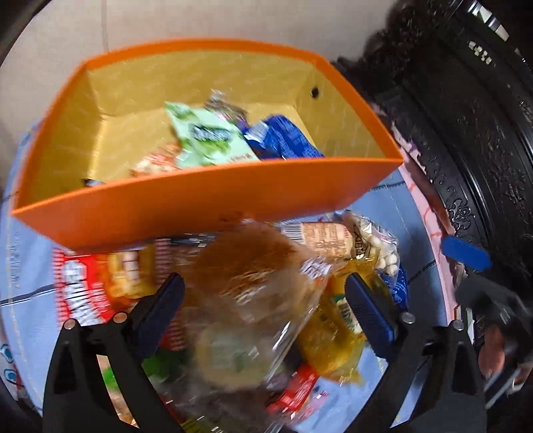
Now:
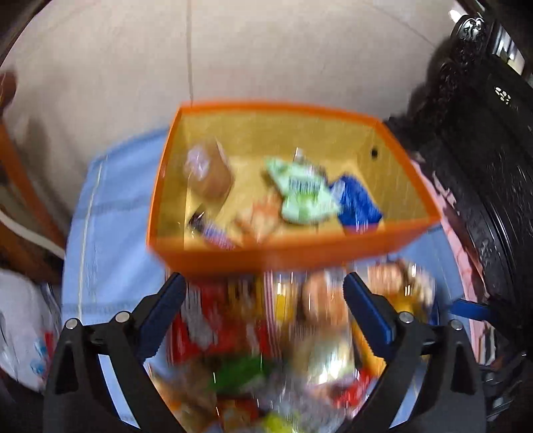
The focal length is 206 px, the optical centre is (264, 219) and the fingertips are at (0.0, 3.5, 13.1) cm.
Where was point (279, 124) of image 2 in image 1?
[195, 66]
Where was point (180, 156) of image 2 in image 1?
[82, 117]
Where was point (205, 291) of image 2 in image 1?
[90, 265]
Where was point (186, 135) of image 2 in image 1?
[93, 94]
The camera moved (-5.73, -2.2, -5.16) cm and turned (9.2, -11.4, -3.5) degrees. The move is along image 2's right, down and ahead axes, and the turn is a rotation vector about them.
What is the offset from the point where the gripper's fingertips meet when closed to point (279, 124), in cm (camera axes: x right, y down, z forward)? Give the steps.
In image 1: (195, 66)
Lens distortion: too large to triangulate
Depth by eye: about 28.6 cm
Right of the camera: about 2.2 cm
Down from the camera: about -14.3 cm
From the fingertips = (right, down, depth) - fingertips = (2.2, -14.3, 28.6) - (0.0, 3.5, 13.1) = (2.2, -17.8, 15.5) cm
Between the fingers? no
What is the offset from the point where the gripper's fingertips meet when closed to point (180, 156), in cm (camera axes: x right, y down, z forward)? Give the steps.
In image 1: (82, 117)
Lens distortion: too large to triangulate
Depth by eye: about 24.8 cm
Right of the camera: about -11.3 cm
Down from the camera: about -8.4 cm
From the fingertips = (right, down, depth) - fingertips = (-11.3, -8.4, 24.8) - (0.0, 3.5, 13.1) = (-11.3, -11.9, 11.7) cm
Between the fingers? no
